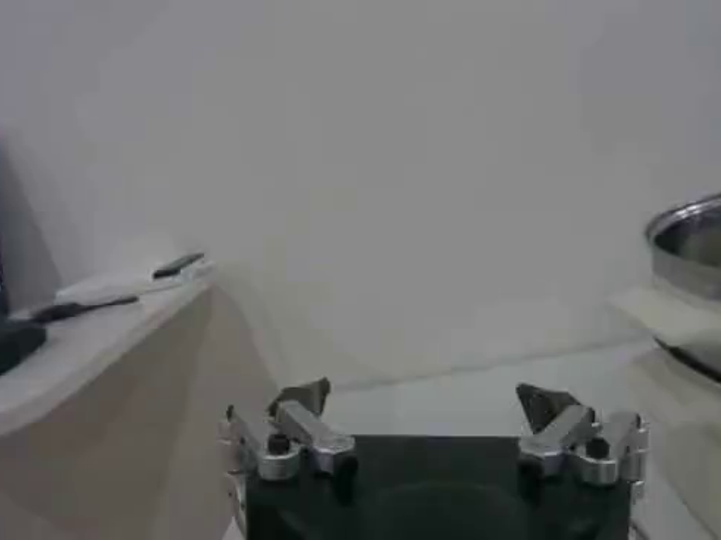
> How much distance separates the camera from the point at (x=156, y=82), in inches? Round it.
It's roughly 25 in from the lens.
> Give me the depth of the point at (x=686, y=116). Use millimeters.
548 mm from the camera.
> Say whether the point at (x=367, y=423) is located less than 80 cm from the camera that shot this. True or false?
true
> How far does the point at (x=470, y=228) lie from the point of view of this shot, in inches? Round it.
The point at (x=470, y=228) sits about 25 in away.
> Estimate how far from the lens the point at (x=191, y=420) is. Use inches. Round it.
The camera is 30 in from the point at (x=191, y=420).
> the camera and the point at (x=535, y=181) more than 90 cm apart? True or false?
false
